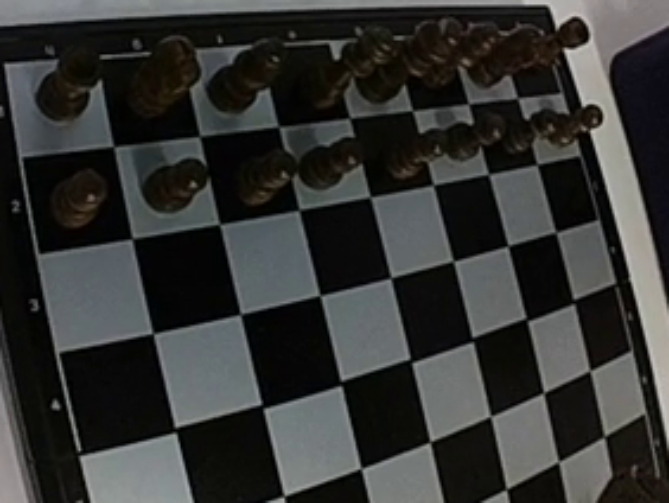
Q1. Report the point-to-point distance between the surface at column 43, row 250 and the surface at column 530, row 3.
A. 6.8 centimetres
B. 57.1 centimetres
C. 13.8 centimetres
D. 28.1 centimetres
A1. D

Q2. Please estimate how far the surface at column 577, row 357 lies from the surface at column 504, row 283.
A. 2.5 centimetres
B. 5.3 centimetres
A2. B

Q3. How far from the surface at column 530, row 423 is the surface at column 399, row 383?
A. 3.4 centimetres
B. 13.7 centimetres
C. 6.8 centimetres
A3. C

Q4. does the camera sit more than 10 centimetres from the surface at column 504, row 283
A. Yes
B. No
A4. A

